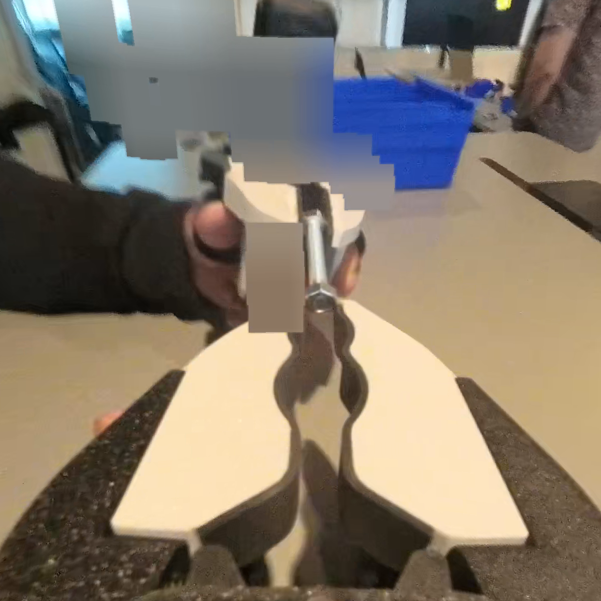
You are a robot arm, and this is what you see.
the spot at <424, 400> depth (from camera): 83 millimetres
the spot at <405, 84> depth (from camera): 670 millimetres
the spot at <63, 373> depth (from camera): 275 millimetres
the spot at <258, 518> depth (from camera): 68 millimetres
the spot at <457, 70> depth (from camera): 3502 millimetres
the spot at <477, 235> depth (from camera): 432 millimetres
